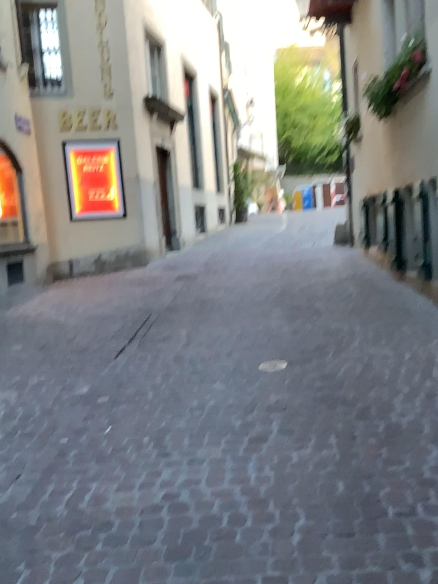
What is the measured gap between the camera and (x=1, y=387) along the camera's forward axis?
161 inches

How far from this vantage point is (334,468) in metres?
2.81

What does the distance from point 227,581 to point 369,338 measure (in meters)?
2.86

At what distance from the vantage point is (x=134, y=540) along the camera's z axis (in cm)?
238

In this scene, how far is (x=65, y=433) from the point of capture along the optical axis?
3.44 metres

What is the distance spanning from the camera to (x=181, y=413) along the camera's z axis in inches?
145

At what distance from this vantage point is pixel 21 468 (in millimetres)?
3073

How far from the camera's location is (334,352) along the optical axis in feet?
14.7

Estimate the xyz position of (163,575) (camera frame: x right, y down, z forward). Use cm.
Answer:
(-19, 99, 215)

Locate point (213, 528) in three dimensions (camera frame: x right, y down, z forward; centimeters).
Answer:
(-2, 93, 241)

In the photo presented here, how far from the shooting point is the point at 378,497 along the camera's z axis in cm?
252

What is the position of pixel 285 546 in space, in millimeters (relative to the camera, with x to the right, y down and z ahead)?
(243, 932, 2254)

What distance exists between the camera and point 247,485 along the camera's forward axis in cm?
272

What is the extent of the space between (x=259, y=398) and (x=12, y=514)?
1.65 m

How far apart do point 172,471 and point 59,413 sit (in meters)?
1.08
